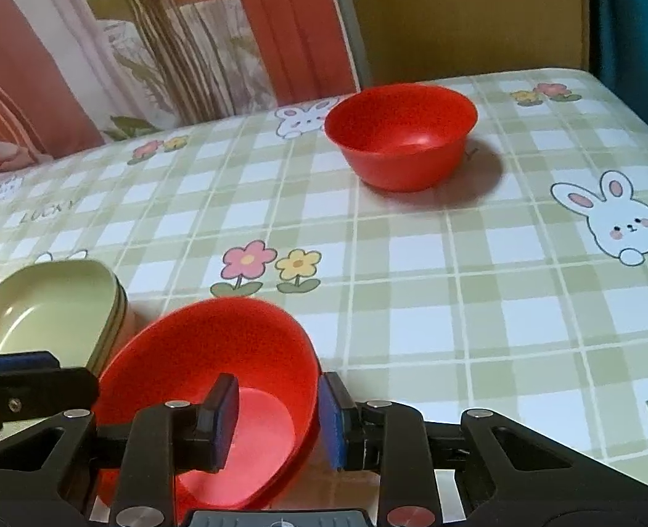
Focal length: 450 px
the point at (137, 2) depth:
47.0 centimetres
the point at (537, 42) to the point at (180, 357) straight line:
53.9 centimetres
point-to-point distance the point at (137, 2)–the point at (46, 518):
58.5 centimetres
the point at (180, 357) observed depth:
21.0 centimetres
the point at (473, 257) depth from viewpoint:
28.4 centimetres
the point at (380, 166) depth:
31.5 centimetres
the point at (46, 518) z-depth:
4.7 centimetres
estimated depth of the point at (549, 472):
6.4 centimetres
